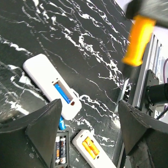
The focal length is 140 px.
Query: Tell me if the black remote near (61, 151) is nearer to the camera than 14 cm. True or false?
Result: false
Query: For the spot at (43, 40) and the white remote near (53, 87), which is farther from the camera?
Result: the spot at (43, 40)
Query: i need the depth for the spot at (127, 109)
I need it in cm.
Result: 11.4 cm
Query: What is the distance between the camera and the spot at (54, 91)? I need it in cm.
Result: 24.9 cm
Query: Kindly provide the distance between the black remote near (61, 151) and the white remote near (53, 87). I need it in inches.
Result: 4.5 in
